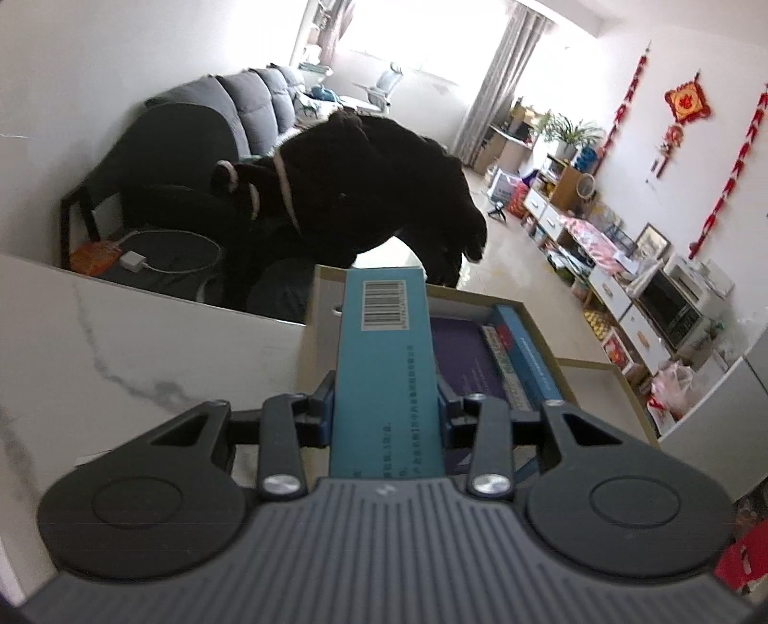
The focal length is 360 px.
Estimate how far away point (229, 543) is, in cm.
4.3
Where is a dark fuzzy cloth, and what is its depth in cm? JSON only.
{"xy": [366, 180], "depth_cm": 78.5}
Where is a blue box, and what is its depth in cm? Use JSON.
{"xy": [534, 376], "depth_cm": 28.9}
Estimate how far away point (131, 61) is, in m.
0.65
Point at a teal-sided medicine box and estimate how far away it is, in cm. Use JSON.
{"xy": [385, 434], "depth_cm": 11.3}
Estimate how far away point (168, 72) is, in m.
0.90
